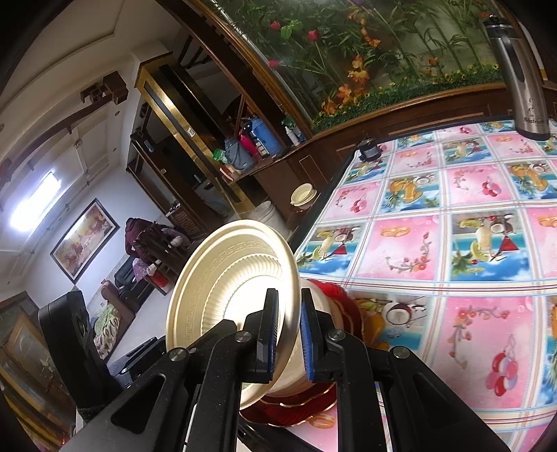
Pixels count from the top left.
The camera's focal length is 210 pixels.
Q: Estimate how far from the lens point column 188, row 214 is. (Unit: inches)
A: around 145in
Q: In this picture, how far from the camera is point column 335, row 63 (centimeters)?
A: around 97cm
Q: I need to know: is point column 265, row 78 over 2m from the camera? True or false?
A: false
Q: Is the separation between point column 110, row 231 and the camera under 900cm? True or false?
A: true
